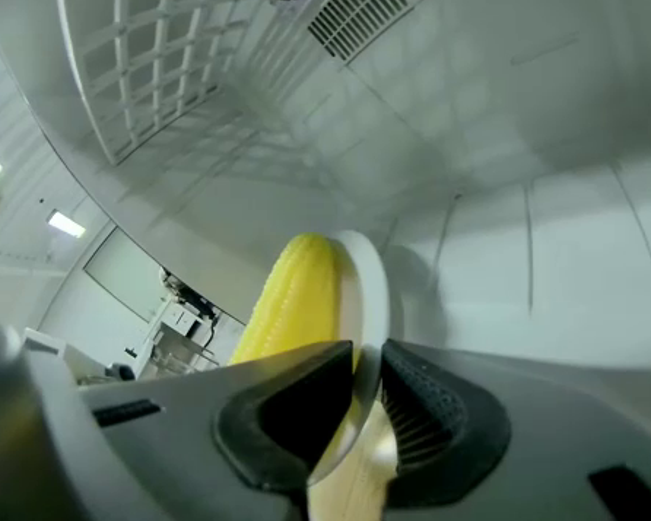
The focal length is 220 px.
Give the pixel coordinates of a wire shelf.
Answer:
[151, 2]

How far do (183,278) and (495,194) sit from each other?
0.290 m

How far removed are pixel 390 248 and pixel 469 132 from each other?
0.413ft

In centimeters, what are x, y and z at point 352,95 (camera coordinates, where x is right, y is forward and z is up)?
(2.0, 17.7, 15.8)

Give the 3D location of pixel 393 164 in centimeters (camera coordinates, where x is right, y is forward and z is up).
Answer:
(7.1, 21.5, 10.4)

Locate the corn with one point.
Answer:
(294,294)

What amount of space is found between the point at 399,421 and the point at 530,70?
23.3cm

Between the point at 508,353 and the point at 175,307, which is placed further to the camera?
the point at 175,307

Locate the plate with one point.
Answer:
(372, 288)

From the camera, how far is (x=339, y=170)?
0.877ft

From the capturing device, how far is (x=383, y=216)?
233 mm

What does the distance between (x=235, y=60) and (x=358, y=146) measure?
17.1cm

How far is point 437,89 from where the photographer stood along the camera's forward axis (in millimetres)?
131

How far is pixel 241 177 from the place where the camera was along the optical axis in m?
0.242

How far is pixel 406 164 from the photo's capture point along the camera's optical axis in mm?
205

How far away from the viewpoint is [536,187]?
0.102 m

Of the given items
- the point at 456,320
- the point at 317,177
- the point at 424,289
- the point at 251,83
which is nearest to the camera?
the point at 456,320

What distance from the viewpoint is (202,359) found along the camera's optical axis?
250.2cm

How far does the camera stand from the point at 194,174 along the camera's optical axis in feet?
0.702

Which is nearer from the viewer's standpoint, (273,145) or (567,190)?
(567,190)
